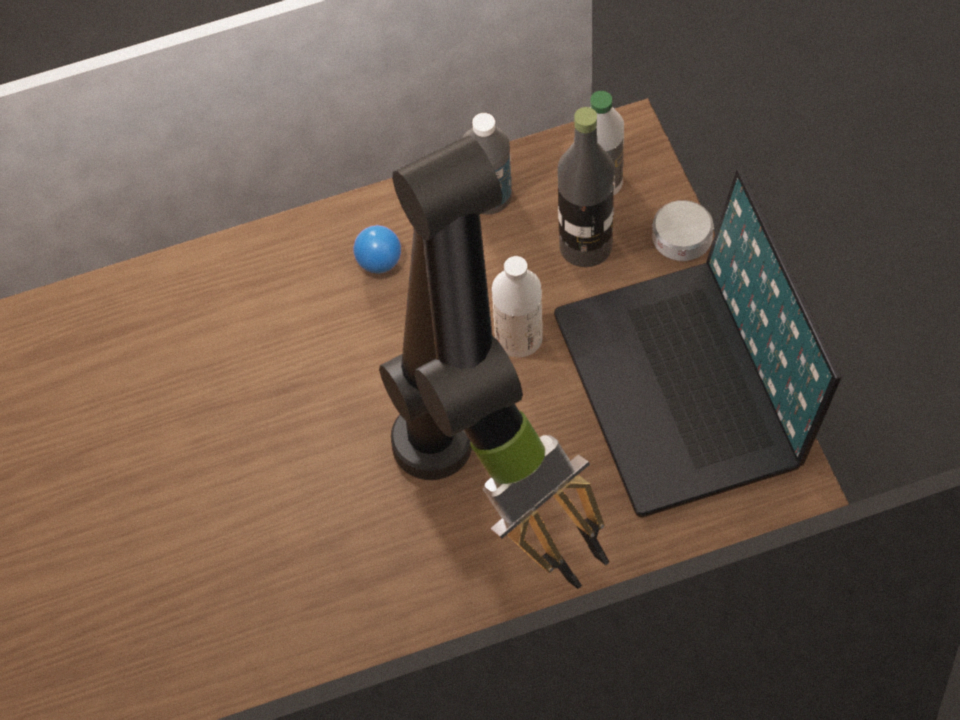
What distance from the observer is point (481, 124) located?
3.38 metres

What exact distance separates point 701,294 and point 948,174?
1.04 meters

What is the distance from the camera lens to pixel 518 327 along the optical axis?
3.32 m

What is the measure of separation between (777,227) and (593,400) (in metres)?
1.02

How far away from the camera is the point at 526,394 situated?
10.996ft

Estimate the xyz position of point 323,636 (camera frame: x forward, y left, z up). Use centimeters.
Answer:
(317.5, 20.2, -35.7)

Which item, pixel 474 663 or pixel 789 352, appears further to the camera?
pixel 789 352

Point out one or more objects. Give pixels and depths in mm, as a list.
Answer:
- bottle [585,196]: 3308 mm

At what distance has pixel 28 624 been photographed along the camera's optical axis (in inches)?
125.95

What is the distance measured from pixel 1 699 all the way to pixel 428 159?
3.310 ft

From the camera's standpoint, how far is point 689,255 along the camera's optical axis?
11.285 ft

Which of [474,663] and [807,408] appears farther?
[807,408]

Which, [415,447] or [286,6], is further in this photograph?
[286,6]

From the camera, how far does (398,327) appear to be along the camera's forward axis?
11.205 ft

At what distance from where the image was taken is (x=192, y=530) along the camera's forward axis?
3.26m

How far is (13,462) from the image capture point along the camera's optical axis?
3.33 meters

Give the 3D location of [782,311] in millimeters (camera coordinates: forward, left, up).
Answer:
(3214, -395, 63)

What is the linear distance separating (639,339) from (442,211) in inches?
32.91
